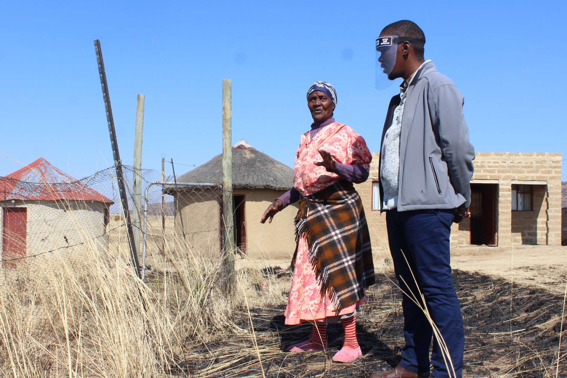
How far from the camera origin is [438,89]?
7.11 ft

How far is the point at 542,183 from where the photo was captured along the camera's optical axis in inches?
579

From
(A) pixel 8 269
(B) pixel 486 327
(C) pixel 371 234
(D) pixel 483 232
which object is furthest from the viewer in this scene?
(D) pixel 483 232

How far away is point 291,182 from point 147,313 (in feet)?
34.4

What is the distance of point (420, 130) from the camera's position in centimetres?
221

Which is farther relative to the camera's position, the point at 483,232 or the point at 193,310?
the point at 483,232

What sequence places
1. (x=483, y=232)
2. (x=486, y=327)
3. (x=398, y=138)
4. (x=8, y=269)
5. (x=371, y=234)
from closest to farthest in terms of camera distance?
(x=398, y=138), (x=486, y=327), (x=8, y=269), (x=371, y=234), (x=483, y=232)

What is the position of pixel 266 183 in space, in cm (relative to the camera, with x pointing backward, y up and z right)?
(-1264, 14, -46)

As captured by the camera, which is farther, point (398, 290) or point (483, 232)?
point (483, 232)

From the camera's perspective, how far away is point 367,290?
5.01m

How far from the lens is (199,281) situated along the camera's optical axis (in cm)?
379

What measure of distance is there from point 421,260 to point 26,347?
1.89 meters

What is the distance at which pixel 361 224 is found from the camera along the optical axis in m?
2.94

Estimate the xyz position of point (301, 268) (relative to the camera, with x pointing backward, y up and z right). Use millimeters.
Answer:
(-2975, -497, 110)

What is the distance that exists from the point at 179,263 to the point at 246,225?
8.61 metres

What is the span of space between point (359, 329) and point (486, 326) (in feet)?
2.87

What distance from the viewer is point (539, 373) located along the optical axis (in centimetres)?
230

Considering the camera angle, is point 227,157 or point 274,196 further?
point 274,196

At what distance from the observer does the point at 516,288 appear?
4444 millimetres

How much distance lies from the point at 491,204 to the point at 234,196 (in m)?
8.57

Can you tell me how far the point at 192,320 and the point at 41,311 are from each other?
992mm

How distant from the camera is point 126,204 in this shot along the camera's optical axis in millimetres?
3463

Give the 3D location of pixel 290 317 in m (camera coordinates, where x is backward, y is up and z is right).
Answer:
(-2.94, -0.80, 0.04)
